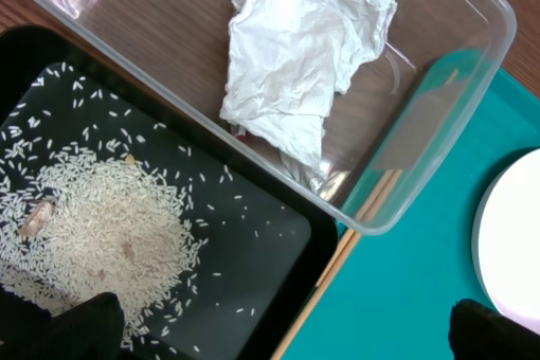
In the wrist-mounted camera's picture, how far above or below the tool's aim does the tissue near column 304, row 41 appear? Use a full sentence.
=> The TCP, moving up or down in the tool frame to center on the tissue near column 304, row 41, needs to go 2.4 in up.
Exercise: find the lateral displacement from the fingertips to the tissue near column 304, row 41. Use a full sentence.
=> The side offset from the fingertips to the tissue near column 304, row 41 works out to 0.4 in right.
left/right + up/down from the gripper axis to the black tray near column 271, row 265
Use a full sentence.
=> To center the black tray near column 271, row 265 on the tool axis, the gripper moves 0.6 in left and 4.4 in down.
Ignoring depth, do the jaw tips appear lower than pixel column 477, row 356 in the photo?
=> No.
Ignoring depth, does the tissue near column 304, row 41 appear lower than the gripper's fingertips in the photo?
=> No.
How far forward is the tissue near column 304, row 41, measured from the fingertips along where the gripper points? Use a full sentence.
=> Depth-wise, along the approach, the tissue near column 304, row 41 lies in front of the fingers by 7.9 in.
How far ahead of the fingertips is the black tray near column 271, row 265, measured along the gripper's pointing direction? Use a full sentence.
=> The gripper's remaining advance to be level with the black tray near column 271, row 265 is 6.4 in.
